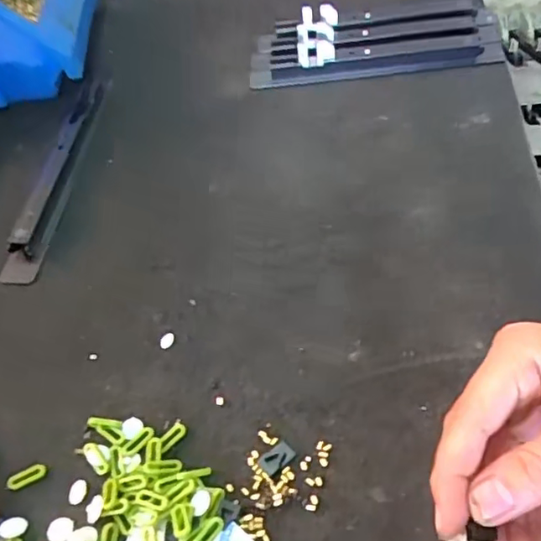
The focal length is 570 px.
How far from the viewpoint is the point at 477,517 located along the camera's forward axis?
224mm

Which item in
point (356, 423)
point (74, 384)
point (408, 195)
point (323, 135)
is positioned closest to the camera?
point (356, 423)

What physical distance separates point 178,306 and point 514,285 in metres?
0.209

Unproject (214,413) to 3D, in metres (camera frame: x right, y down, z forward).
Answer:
(-0.031, 0.081, 0.320)

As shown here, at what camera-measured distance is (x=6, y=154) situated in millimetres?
468

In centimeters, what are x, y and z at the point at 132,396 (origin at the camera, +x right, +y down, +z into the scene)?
(-8.0, 7.3, 33.3)

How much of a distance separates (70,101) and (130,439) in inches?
11.25

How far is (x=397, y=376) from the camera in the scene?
0.317m

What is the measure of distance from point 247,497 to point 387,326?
0.413ft

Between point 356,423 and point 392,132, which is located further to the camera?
point 392,132

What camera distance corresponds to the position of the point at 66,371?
0.349 meters

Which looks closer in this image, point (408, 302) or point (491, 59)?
point (408, 302)

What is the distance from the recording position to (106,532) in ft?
0.947

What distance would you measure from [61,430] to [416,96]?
1.131ft

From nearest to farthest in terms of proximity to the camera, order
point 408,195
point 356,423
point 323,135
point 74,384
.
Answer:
point 356,423 → point 74,384 → point 408,195 → point 323,135

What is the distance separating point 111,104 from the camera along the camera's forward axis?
480 mm

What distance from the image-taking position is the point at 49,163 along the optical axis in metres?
0.438

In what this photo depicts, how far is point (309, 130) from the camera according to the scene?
1.458ft

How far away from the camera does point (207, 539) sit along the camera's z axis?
27.3 cm

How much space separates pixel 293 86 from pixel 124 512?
0.340 m

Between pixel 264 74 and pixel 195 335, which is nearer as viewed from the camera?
pixel 195 335

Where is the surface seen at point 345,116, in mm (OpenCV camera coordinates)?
(59, -119, 442)

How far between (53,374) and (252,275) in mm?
135
